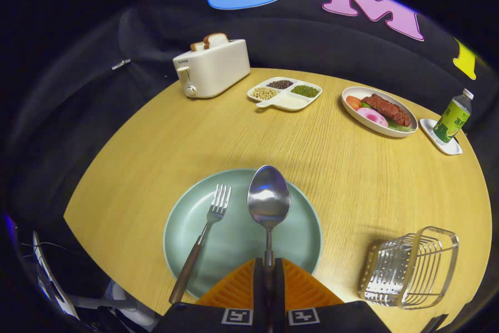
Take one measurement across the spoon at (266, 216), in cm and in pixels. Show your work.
Actual size: about 3.3 cm
Edge pixels: (251, 216), (286, 216)
Apparent size = 286 - 251 = 35 px
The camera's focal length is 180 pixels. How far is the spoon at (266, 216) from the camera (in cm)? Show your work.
Depth = focal length * actual size / apparent size = 180 * 3.3 / 35 = 17.0 cm
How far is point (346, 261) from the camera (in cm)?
21.2
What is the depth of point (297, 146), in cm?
31.4
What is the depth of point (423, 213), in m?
0.23
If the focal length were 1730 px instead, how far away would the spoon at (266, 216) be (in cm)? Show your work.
Depth = focal length * actual size / apparent size = 1730 * 3.3 / 35 = 163.1 cm
